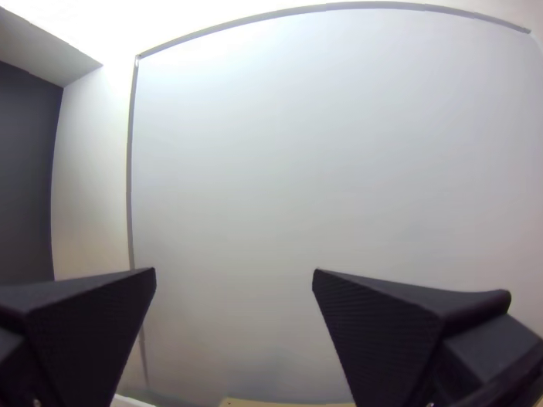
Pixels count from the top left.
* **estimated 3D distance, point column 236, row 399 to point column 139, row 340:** 0.46 m
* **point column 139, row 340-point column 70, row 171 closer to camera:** Point column 139, row 340
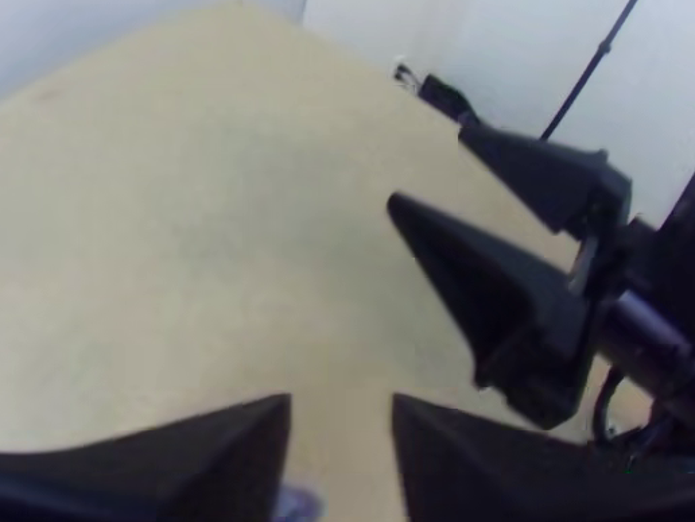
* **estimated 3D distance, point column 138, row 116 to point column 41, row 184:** 0.12 m
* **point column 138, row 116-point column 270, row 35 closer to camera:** Point column 138, row 116
